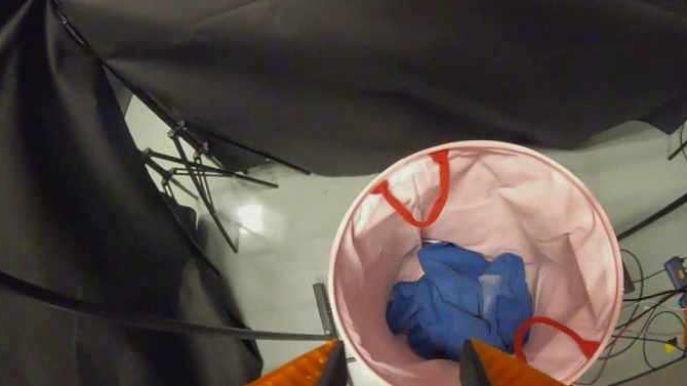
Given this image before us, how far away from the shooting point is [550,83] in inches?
20.15

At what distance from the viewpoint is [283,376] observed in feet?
0.36

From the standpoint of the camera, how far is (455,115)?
0.65 meters

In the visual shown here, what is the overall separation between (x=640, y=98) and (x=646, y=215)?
0.49m

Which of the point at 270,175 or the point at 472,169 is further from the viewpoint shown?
the point at 270,175

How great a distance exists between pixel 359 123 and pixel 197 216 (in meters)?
0.67

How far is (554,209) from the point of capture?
0.38 meters

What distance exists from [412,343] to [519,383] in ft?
1.70

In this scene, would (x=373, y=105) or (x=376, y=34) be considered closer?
(x=376, y=34)

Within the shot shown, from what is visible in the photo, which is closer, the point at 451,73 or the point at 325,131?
the point at 451,73

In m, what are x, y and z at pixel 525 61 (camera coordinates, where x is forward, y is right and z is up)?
(0.473, 0.308, 0.275)

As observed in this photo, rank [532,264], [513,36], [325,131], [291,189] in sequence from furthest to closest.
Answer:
[291,189] > [325,131] > [532,264] > [513,36]

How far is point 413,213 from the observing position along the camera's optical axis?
43.3 cm

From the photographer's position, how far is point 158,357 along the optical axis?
0.48 metres

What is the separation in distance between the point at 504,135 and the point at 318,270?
628mm

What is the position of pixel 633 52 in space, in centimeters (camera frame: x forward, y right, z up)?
(34.9, 47.9, 30.2)

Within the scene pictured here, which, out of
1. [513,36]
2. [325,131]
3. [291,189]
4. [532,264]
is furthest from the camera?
[291,189]

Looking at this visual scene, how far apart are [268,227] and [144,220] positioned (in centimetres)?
42.0

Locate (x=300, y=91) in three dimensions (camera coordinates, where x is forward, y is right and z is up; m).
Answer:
(0.585, -0.085, 0.215)

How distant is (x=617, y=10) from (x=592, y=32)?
0.236 ft

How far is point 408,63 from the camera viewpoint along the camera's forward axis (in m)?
0.51

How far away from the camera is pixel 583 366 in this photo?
228mm

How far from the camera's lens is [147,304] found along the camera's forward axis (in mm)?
540
